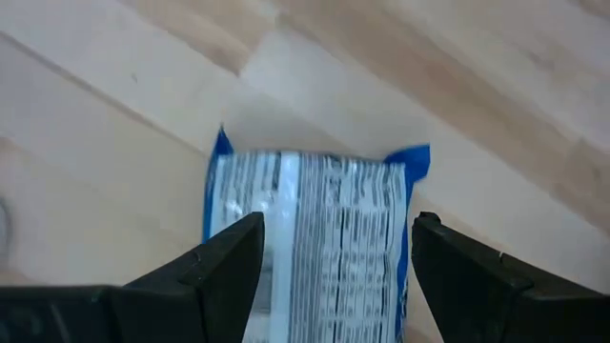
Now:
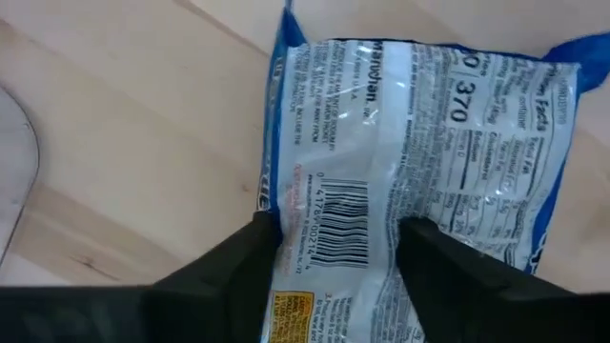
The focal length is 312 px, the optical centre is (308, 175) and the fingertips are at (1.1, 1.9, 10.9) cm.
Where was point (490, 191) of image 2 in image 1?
[361, 249]
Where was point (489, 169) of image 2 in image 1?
[357, 233]
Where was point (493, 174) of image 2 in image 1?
[361, 237]
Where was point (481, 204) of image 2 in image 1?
[357, 259]
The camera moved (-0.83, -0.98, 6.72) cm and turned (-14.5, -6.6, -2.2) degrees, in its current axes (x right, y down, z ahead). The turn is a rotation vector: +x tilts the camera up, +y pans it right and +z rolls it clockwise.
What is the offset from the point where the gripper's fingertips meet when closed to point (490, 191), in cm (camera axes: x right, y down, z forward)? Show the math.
Match in image 1: (361, 249)
Lens distortion: small
Corrected for the turn = (361, 249) rotated by (14.5, 6.6, 2.2) degrees = (396, 172)
Shift in x = 396 - 490 = -94 px
Pixels from centre = 396 - 308 = 88 px
Depth = (focal length · move right - pixels from centre · move ahead) / shift = (312 · (-0.83) - 88 · 6.72) / (-94) = (-258.96 - 591.36) / (-94) = -850.32 / (-94) = 9.0 cm
Right of the camera = (x - centre x) · depth / focal length = (490 - 308) · 9.0 / 312 = 5.2 cm
Down from the camera = (y - centre y) · depth / focal length = (191 - 175) · 9.0 / 312 = 0.5 cm
From the fingertips = (right, down, depth) - fingertips = (5.2, 0.5, 9.0) - (1.1, 1.9, 10.9) = (4.1, -1.4, -1.9) cm
Is that point where the fingertips would close? no
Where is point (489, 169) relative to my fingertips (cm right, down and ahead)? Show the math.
Match in image 1: (357, 233)
Lens distortion: small
Corrected for the turn = (357, 233) rotated by (14.5, 6.6, 2.2) degrees = (393, 156)
Shift in x = 393 - 489 = -96 px
Pixels from centre = 393 - 308 = 85 px
Depth = (focal length · move right - pixels from centre · move ahead) / shift = (312 · (-0.83) - 85 · 6.72) / (-96) = (-258.96 - 571.2) / (-96) = -830.16 / (-96) = 8.6 cm
Right of the camera = (x - centre x) · depth / focal length = (489 - 308) · 8.6 / 312 = 5.0 cm
Down from the camera = (y - centre y) · depth / focal length = (169 - 175) · 8.6 / 312 = -0.2 cm
From the fingertips = (right, down, depth) - fingertips = (5.0, -0.2, 8.6) - (1.1, 1.9, 10.9) = (3.9, -2.1, -2.3) cm
Is that point where the fingertips would close? no
